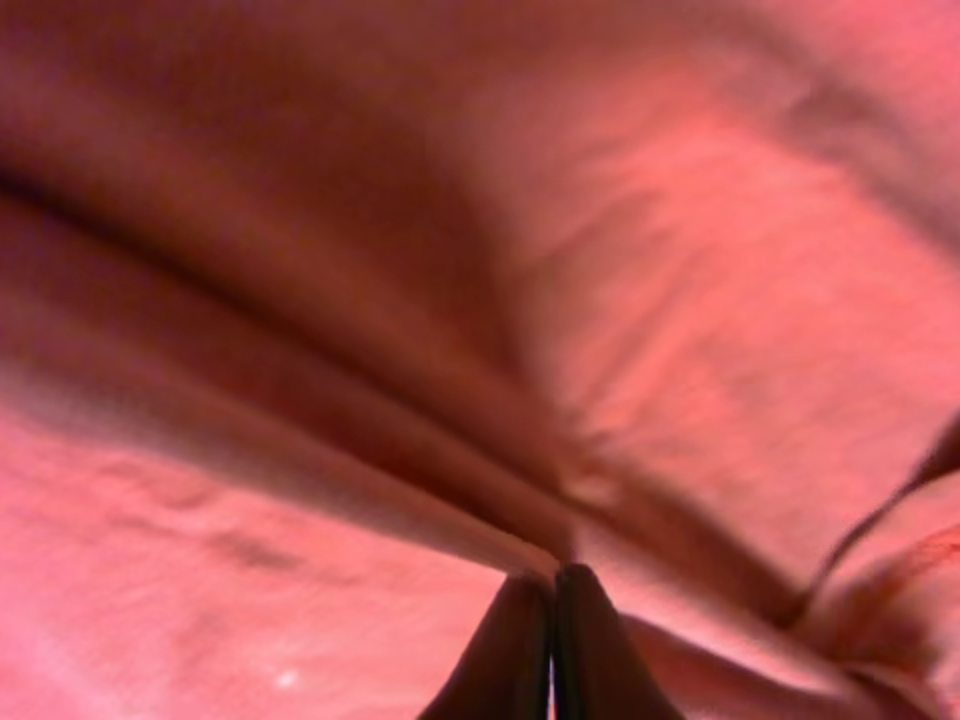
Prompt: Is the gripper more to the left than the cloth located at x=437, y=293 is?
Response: no

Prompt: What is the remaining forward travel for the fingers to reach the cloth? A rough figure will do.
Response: About 15 mm, forward only.

